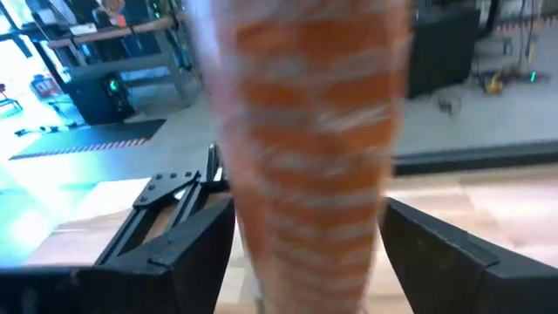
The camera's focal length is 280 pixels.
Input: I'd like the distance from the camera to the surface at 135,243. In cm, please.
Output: The camera is 29.2 centimetres from the surface at 135,243.
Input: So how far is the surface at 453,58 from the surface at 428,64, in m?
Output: 0.222 metres or so.
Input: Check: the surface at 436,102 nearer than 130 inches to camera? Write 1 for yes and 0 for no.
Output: 1
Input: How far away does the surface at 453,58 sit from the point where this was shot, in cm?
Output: Close to 213.7 centimetres.
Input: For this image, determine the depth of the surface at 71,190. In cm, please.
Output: Around 209.0 centimetres.
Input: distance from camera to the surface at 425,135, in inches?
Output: It's roughly 70.6 inches from the lens.
